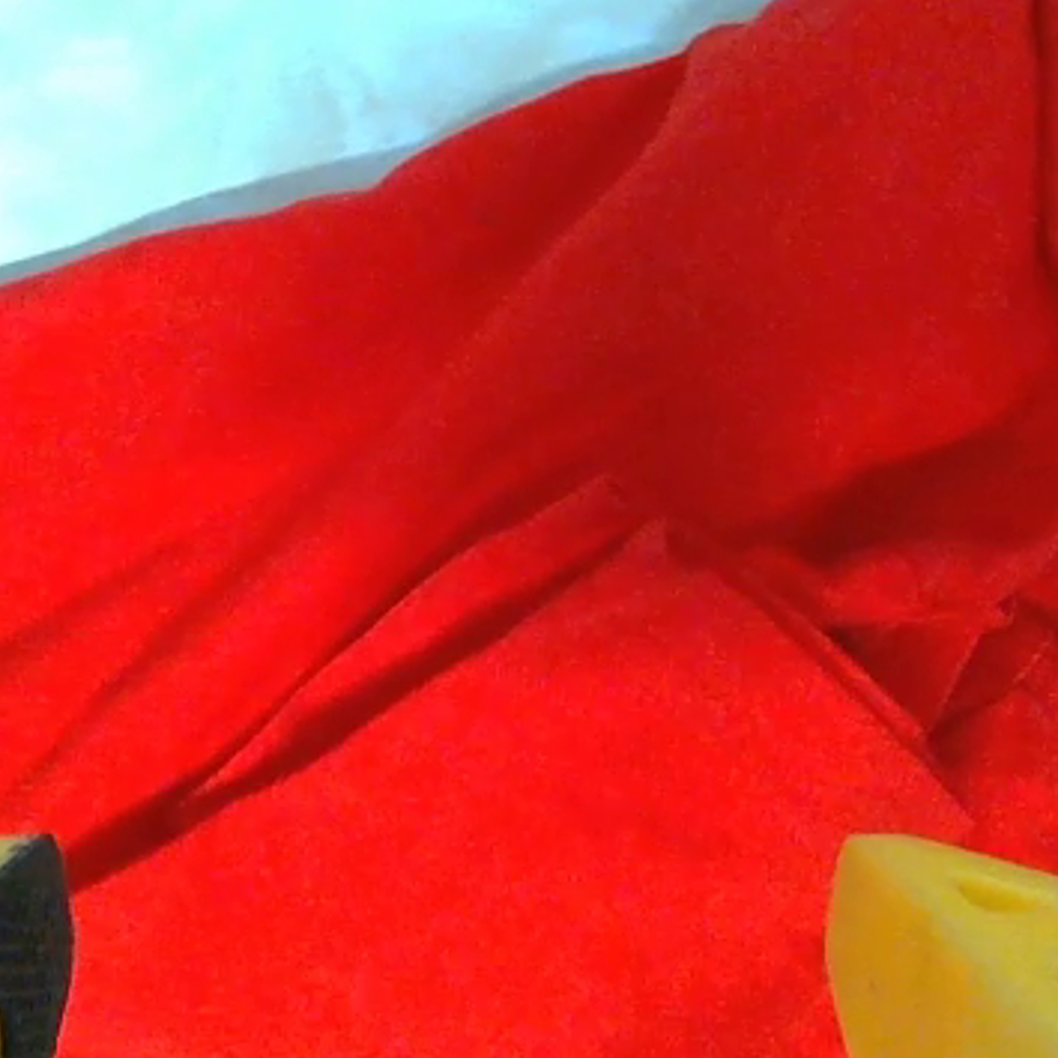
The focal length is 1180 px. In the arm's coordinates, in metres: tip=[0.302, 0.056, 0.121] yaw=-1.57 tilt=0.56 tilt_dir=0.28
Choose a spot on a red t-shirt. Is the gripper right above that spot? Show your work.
Red t-shirt: pixel (679, 321)
Spot straight below the gripper: (546, 722)
Gap right in the image ≈ 0.023 m
Gap up in the image ≈ 0.065 m
Image right, in the arm's axes = (cos(yaw), sin(yaw)) = (cos(-1.57), sin(-1.57)) = (0.001, -1.000)
Image up, in the arm's axes = (-sin(yaw), cos(yaw)) = (1.000, 0.001)
Move = gap right * image right + gap up * image up = 0.023 * (0.001, -1.000) + 0.065 * (1.000, 0.001) = (0.065, -0.023) m
Target = tip + move = (0.302, 0.056) + (0.065, -0.023) = (0.367, 0.033) m
Length of the move = sqrt(0.065^2 + (-0.023)^2) = 0.069 m
Lined up (within 0.02 m)? 0.069 >= 0.02, so no
